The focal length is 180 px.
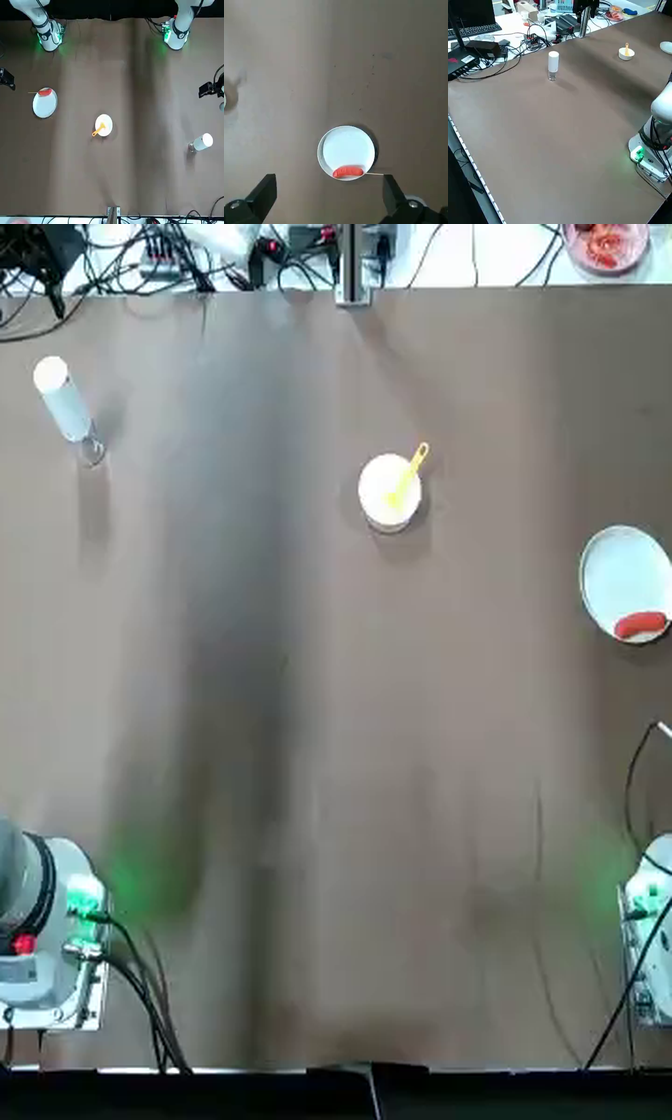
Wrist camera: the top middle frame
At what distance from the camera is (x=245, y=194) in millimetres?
633

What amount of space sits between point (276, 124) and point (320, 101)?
0.535 feet

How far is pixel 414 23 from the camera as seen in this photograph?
532 mm

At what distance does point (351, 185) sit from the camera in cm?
60.7

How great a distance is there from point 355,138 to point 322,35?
336 millimetres

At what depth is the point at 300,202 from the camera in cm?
62.6

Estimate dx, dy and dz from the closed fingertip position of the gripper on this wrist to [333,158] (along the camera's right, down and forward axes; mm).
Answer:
(-2, 96, 440)

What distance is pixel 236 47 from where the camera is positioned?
1.878 feet

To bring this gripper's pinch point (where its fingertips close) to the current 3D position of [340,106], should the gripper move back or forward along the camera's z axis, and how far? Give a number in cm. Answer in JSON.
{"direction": "forward", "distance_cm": 42.1}

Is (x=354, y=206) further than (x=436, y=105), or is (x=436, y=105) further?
(x=354, y=206)

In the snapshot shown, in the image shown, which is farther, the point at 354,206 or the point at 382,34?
the point at 354,206

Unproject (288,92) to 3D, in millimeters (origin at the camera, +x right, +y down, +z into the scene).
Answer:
(-151, -63, 580)

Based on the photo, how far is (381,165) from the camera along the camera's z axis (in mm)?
593

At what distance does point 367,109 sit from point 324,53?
0.716 feet

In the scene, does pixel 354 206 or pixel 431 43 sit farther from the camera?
pixel 354 206

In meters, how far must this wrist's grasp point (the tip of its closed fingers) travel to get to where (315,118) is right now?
0.436

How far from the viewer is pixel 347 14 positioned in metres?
0.540

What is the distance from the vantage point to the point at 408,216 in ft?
0.276

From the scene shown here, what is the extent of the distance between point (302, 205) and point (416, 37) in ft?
2.186

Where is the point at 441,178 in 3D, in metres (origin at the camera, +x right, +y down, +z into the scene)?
(0.350, 0.221, 0.586)

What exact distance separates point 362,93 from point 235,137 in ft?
1.459

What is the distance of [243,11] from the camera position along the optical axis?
0.557m

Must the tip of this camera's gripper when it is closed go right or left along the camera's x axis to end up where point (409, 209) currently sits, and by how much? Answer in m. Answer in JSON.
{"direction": "right", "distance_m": 0.042}

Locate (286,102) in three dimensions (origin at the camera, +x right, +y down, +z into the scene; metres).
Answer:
(-0.158, -0.031, 0.585)

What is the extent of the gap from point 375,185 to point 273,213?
37.1 cm
